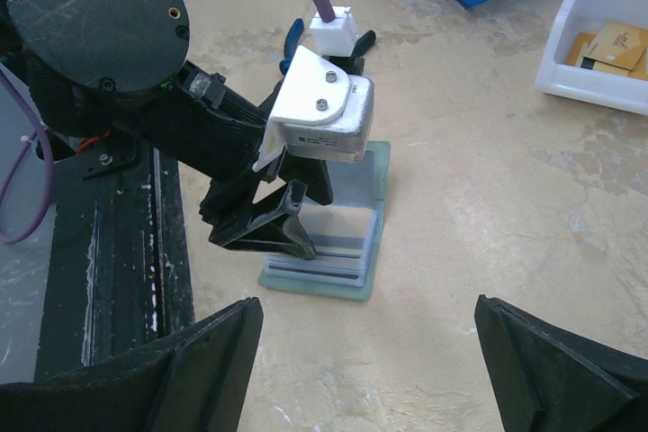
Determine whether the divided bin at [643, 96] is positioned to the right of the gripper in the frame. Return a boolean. True
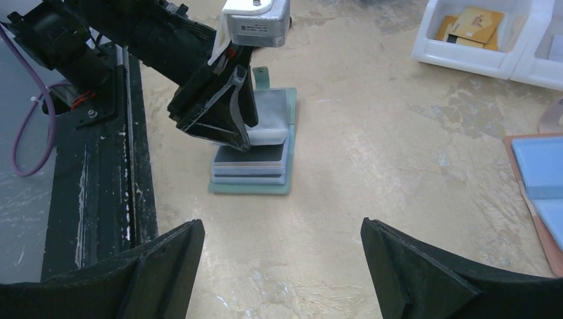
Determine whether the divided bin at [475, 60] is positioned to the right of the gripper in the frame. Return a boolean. True
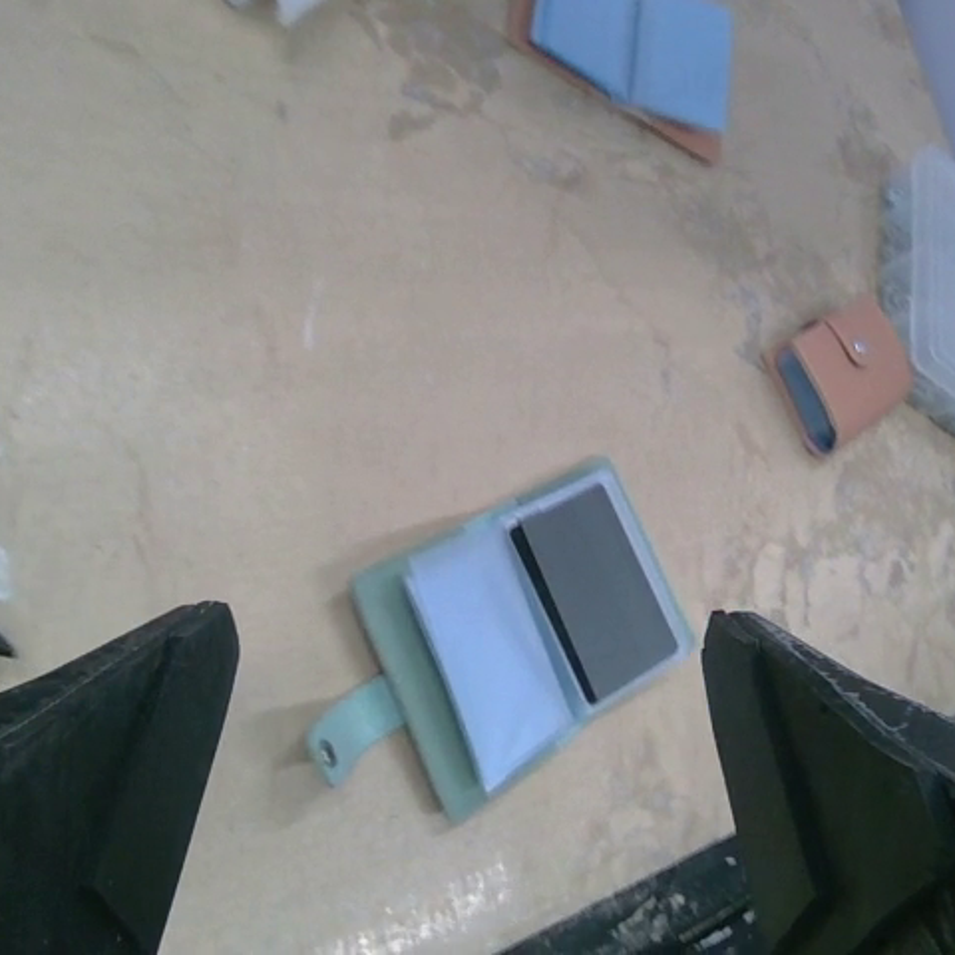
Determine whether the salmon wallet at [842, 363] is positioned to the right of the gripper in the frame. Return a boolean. True
